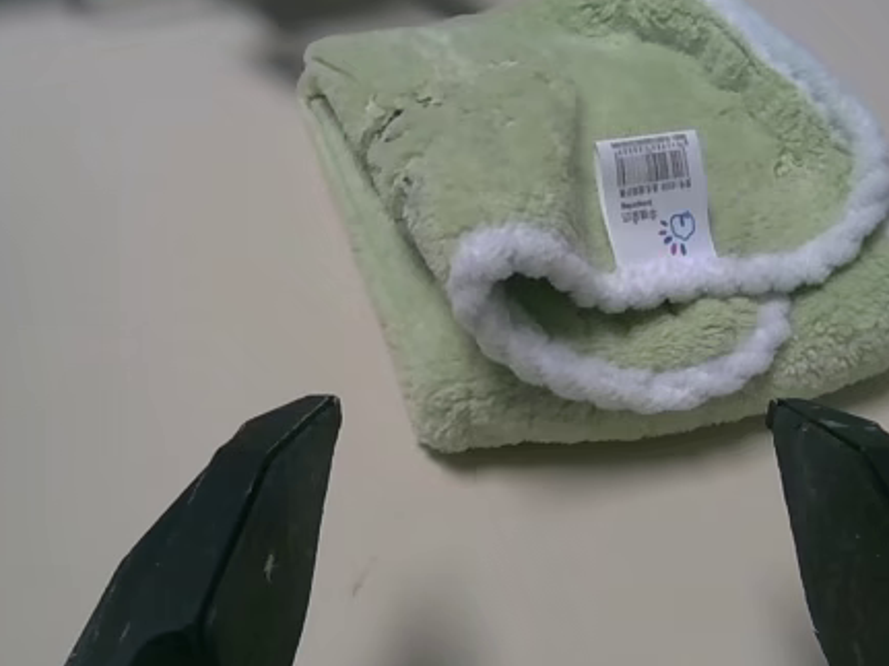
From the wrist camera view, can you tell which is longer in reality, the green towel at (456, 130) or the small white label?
The green towel
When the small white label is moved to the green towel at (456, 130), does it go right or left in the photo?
Left
